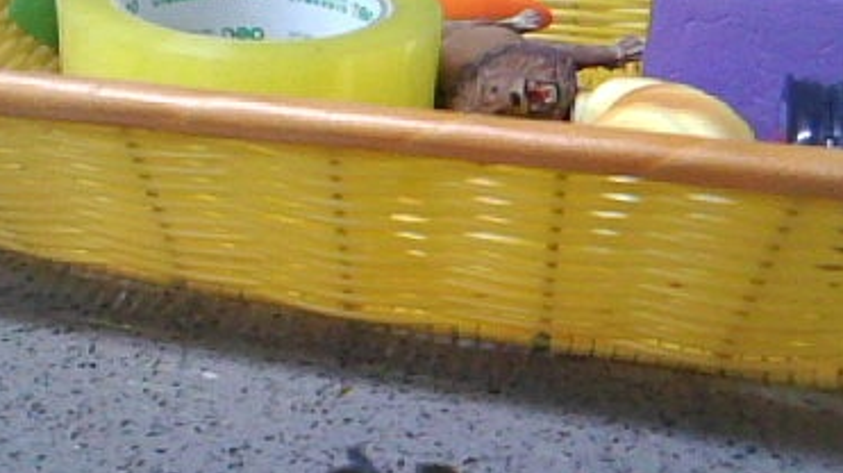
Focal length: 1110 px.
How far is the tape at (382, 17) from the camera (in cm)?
31.2
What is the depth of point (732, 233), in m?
0.216
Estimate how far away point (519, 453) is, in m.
0.241
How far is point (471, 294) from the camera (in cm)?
25.2
